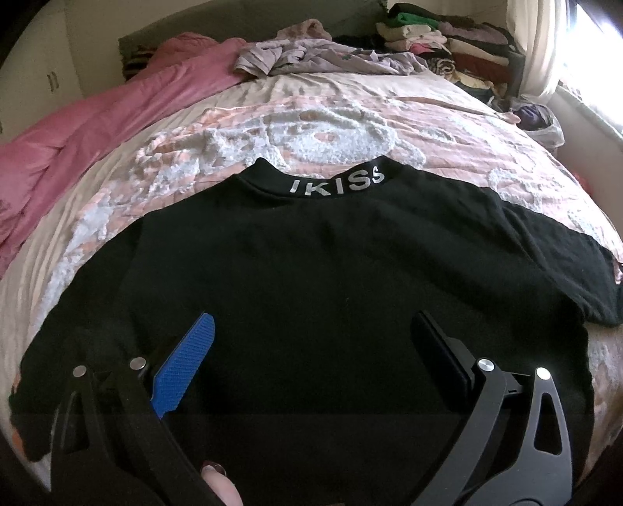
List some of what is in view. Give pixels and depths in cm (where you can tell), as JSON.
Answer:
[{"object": "pink-and-white bedspread", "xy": [312, 125], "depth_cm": 31.9}, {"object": "pink blanket", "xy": [97, 129]}, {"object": "black shirt", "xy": [312, 253], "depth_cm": 16.8}, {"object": "crumpled lilac garment", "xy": [319, 58], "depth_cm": 63.0}]

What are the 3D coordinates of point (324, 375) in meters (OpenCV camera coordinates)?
(0.007, 0.069, 0.117)

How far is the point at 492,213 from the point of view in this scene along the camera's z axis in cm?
18.1

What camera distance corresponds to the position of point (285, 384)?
0.115m

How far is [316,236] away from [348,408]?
4.65 inches

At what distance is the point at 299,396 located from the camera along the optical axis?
11.1 cm

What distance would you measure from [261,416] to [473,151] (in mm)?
403

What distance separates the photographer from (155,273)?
15.7 cm

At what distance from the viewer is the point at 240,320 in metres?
0.138

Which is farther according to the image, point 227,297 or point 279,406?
point 227,297

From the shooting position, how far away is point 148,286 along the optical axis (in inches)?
5.91

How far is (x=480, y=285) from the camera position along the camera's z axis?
5.62 inches

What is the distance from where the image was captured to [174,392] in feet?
0.214

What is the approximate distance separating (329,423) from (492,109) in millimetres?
811

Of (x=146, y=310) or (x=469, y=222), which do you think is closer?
(x=146, y=310)

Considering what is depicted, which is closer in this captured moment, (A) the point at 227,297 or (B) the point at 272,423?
(B) the point at 272,423

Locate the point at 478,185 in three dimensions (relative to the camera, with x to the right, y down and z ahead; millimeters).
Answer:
(198, -74, 226)

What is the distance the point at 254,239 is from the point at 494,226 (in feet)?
0.690
